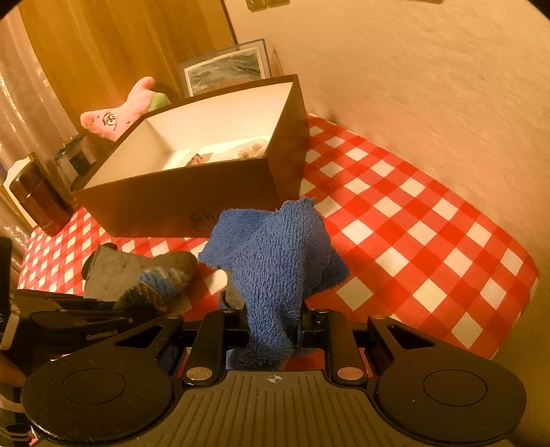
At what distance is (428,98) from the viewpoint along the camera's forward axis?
0.786ft

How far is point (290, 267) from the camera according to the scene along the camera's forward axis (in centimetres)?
9.3

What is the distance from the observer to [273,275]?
0.306ft

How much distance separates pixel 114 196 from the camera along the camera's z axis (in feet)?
0.983

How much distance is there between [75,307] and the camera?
19.2cm

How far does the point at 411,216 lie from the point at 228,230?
8.74 inches

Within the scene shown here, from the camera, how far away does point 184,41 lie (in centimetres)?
49.8

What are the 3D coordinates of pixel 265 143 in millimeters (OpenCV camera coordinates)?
(-13, -170, 446)

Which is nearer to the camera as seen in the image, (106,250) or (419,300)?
(419,300)

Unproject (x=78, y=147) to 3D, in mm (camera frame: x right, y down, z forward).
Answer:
(-444, -205, 437)

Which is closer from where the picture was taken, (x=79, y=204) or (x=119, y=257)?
(x=119, y=257)

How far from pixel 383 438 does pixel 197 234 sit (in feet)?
1.080

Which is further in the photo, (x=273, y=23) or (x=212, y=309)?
(x=273, y=23)

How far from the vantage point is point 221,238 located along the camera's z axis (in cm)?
17.7

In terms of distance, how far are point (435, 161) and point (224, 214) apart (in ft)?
0.955

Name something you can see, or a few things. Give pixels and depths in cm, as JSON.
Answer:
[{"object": "pink plush toy", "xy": [116, 109], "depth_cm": 49.1}]

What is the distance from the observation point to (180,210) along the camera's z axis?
0.298 meters

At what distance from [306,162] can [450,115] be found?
0.228 m
